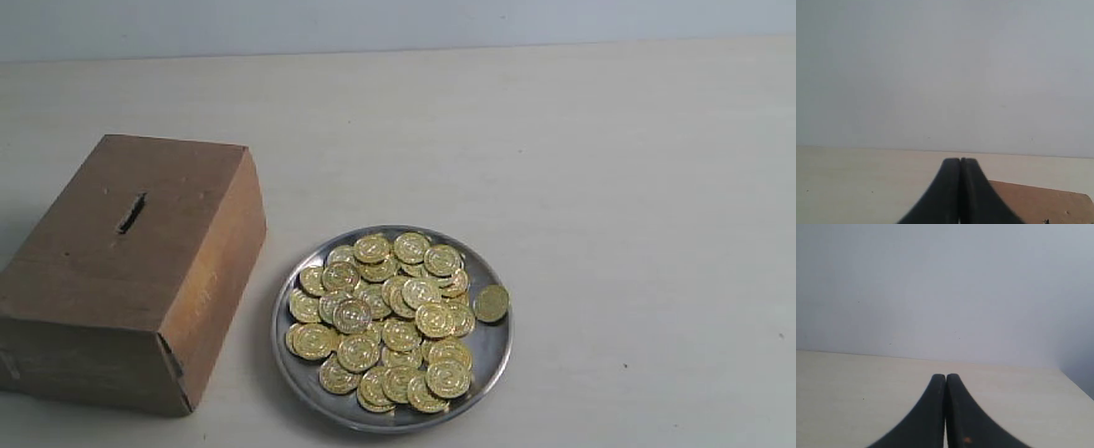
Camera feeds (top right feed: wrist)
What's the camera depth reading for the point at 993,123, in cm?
68.4cm
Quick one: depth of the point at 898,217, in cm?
48.2cm
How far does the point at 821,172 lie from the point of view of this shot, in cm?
60.2cm
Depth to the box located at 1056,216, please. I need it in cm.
33.0cm
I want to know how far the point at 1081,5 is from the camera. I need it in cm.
57.3cm
